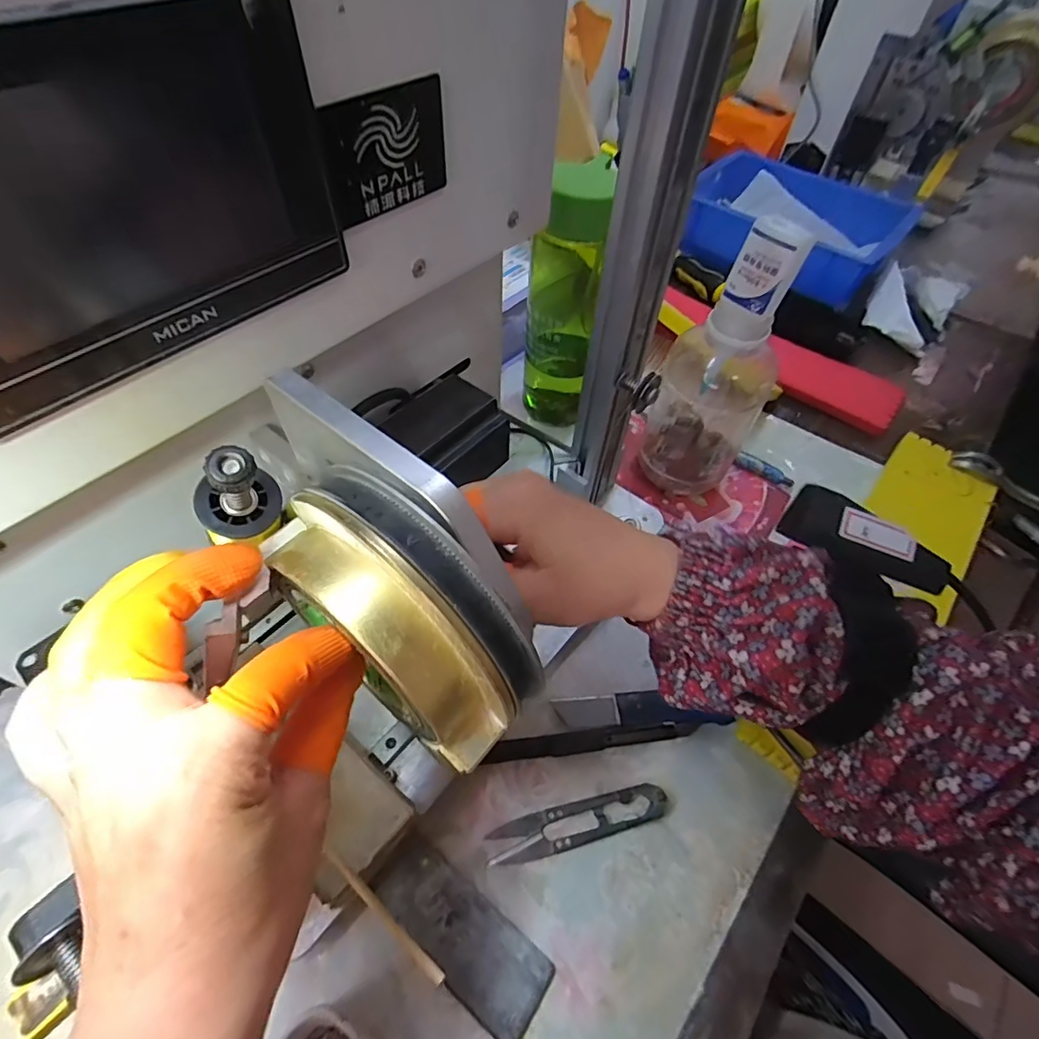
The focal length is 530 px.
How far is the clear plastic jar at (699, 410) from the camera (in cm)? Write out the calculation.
Opposite edges: (720, 335), (663, 491)
True span ≈ 12.9 cm
Span in pixels = √((720 − 663)² + (491 − 335)²) = 166 px
Depth = focal length × true span / span in pixels = 530 × 12.9 / 166 = 41.2 cm
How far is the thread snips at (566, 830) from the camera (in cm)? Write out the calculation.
Opposite edges: (490, 857), (669, 803)
True span ≈ 10.4 cm
Span in pixels = √((669 − 490)² + (857 − 803)²) = 187 px
Depth = focal length × true span / span in pixels = 530 × 10.4 / 187 = 29.5 cm
